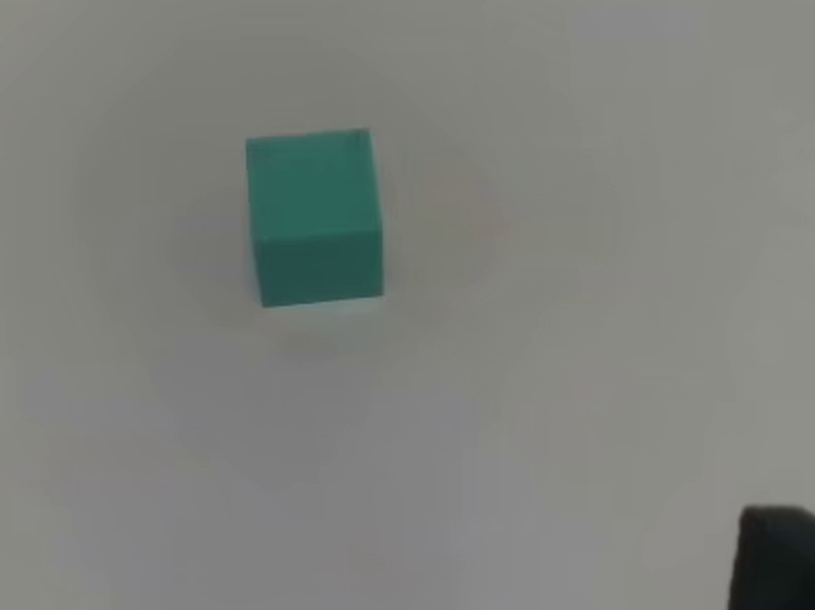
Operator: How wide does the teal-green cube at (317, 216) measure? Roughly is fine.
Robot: I'd estimate 4 cm.
